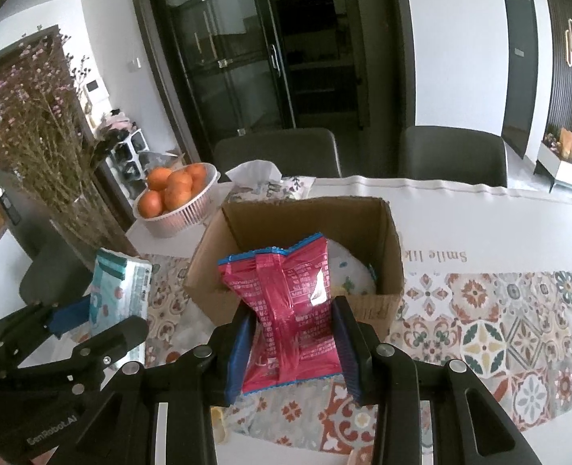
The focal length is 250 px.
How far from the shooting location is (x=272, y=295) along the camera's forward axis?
0.108m

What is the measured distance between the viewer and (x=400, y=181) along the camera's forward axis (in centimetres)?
56.7

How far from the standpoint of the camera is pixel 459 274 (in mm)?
351

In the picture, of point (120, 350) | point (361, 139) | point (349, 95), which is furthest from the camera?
point (361, 139)

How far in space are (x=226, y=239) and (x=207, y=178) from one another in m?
0.373

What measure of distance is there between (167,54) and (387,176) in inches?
70.24

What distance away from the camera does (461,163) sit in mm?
549

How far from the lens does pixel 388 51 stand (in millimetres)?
1081

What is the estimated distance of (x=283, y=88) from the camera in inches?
51.46

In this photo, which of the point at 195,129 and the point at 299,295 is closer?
the point at 299,295

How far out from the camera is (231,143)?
2.257ft

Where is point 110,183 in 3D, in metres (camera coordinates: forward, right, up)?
(1.612, -1.409, 0.402)

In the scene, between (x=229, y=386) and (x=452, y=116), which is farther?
(x=452, y=116)

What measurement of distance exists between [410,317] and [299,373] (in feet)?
0.935

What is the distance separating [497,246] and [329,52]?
1387 mm

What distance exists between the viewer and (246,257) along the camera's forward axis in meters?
0.114

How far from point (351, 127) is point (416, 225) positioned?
4.161 ft

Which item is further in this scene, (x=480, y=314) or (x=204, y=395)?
(x=480, y=314)

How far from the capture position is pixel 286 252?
117 millimetres

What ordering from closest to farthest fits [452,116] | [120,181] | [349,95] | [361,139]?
[452,116] → [349,95] → [361,139] → [120,181]

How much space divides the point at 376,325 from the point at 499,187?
1.924 feet

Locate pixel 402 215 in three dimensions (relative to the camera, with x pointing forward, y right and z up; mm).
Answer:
(483, 244, 37)

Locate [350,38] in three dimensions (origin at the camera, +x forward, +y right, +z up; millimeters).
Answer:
(1093, 365, 1138)
